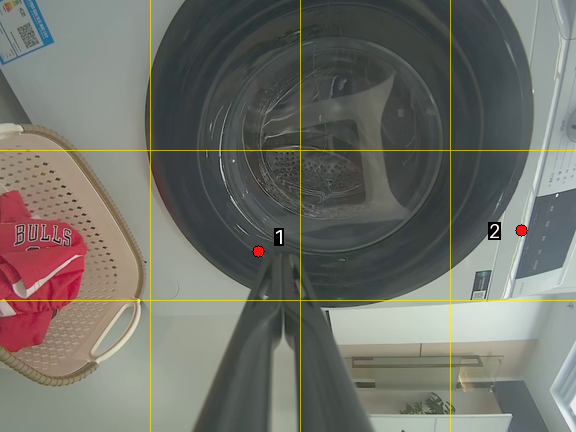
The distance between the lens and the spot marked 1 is 43 cm.
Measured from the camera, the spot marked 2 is 35 cm away.
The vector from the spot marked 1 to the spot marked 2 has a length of 33 cm.
